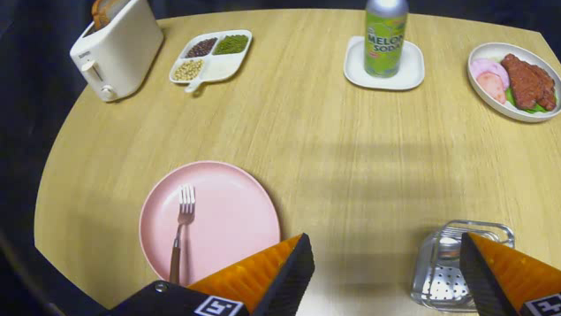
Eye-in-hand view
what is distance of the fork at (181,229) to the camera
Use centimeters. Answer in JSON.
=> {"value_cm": 37.0}
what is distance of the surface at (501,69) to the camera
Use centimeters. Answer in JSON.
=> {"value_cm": 36.5}
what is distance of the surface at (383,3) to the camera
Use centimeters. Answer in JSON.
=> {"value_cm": 30.4}
